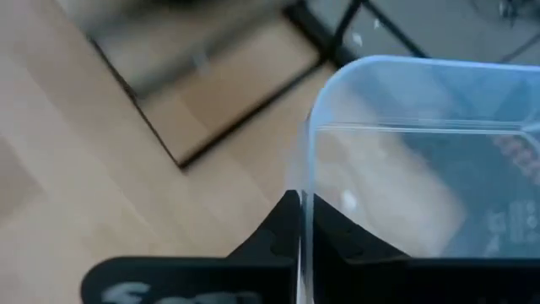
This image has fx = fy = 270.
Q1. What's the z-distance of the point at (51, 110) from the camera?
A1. 0.244 metres

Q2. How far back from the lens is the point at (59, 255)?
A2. 0.213 metres

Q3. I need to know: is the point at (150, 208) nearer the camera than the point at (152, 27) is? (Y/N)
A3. Y

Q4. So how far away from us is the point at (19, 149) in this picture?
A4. 0.230 metres

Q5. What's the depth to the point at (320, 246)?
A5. 0.074 metres

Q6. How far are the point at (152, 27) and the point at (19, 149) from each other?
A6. 0.167 metres

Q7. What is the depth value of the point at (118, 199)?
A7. 0.232 metres

